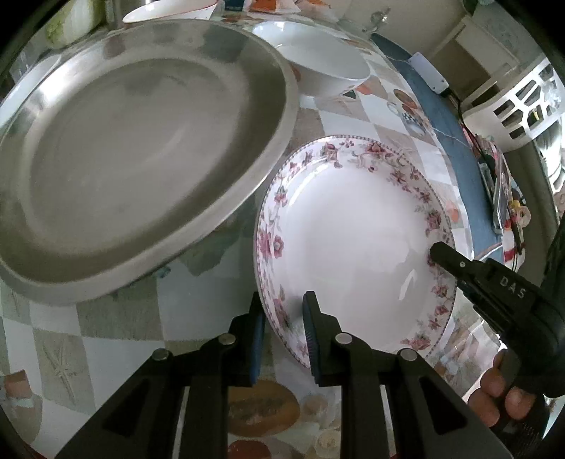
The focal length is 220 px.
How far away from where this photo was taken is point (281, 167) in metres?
0.116

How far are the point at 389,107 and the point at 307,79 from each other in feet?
0.543

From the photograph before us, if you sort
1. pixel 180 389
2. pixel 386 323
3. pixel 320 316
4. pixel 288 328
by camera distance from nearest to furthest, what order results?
1. pixel 180 389
2. pixel 320 316
3. pixel 288 328
4. pixel 386 323

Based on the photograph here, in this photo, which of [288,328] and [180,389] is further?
[288,328]

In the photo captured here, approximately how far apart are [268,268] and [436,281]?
154mm

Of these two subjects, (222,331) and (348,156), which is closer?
(222,331)

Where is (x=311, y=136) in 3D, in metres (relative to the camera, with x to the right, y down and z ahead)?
(0.026, -0.092, 0.170)

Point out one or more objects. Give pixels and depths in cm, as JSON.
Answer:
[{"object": "white bowl", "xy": [317, 63], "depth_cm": 16.2}, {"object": "big steel plate", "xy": [134, 155], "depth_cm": 10.1}, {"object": "flowered plate", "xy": [353, 240], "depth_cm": 15.0}]

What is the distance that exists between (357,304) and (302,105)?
0.595 feet

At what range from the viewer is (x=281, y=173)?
117 mm

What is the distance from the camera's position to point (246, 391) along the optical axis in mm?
111

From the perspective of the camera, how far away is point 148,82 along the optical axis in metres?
0.112

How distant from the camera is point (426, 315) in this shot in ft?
0.489

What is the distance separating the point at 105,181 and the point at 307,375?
0.175 meters

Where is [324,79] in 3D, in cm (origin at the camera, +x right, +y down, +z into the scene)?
(3.2, -12.2, 12.6)

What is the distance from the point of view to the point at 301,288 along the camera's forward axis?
131mm

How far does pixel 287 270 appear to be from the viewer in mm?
128

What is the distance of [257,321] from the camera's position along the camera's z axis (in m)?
0.090
